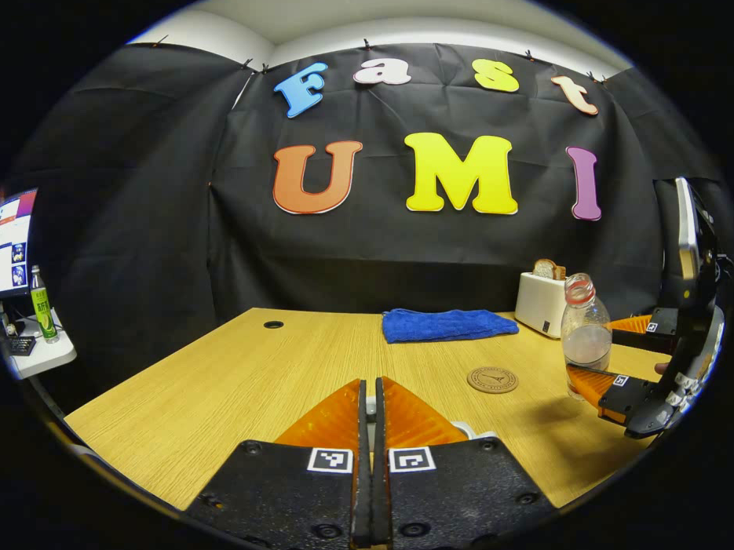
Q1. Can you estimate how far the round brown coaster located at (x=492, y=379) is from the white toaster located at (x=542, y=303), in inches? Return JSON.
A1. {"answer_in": 11.8}

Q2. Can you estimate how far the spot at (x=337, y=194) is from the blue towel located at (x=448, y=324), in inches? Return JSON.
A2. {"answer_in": 21.2}

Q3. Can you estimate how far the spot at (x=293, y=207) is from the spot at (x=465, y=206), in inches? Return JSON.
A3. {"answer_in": 21.0}

